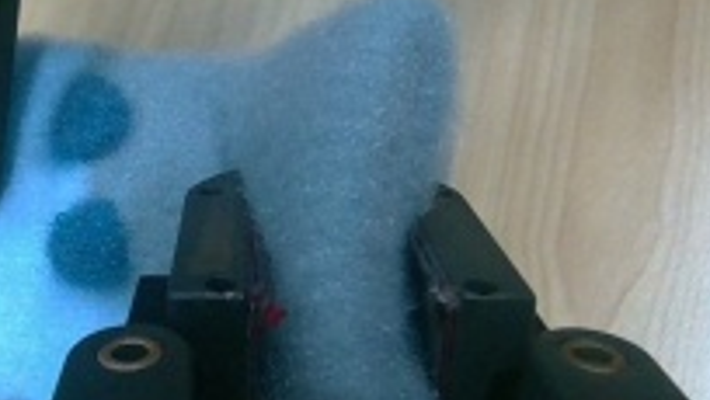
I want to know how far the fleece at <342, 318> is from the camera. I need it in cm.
7.8 cm

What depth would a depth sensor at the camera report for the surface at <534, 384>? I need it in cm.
7.1 cm

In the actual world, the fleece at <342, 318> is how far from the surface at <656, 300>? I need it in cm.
13.2 cm

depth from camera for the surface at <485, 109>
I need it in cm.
21.7 cm

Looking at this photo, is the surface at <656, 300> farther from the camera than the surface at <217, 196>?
yes

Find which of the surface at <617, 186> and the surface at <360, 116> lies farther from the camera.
the surface at <617, 186>

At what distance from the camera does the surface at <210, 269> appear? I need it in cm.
7.3 cm

